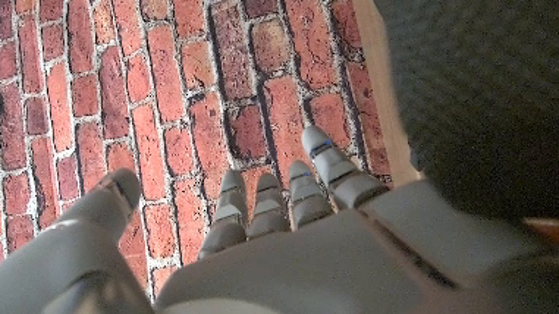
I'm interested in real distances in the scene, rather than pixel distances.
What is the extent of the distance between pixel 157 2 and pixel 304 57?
1.033ft

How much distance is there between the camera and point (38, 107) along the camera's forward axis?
2.123 ft

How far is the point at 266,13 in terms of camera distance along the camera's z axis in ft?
1.927

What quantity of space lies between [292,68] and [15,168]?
0.633 m

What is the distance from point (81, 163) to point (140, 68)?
22.4cm

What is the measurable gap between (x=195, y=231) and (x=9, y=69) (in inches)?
22.89

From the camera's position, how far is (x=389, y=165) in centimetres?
54.2

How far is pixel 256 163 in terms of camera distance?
56.7 centimetres

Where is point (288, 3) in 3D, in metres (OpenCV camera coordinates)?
(0.011, -0.247, 0.584)

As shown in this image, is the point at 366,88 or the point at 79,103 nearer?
the point at 366,88

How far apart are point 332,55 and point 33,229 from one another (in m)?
0.688

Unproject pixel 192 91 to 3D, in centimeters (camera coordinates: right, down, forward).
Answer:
(-16.3, -11.3, 59.0)

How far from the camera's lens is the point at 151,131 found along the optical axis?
0.608m

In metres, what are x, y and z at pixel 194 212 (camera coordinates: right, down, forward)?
(-0.157, 0.092, 0.577)

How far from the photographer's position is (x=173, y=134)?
0.595m

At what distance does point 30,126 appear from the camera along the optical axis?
0.645 meters

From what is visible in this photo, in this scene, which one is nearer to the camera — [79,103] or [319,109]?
[319,109]

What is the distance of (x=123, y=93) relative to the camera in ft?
2.057

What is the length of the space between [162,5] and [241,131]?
29.2 cm

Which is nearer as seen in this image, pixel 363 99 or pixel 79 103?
pixel 363 99

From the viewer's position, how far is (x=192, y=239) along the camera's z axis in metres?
0.574
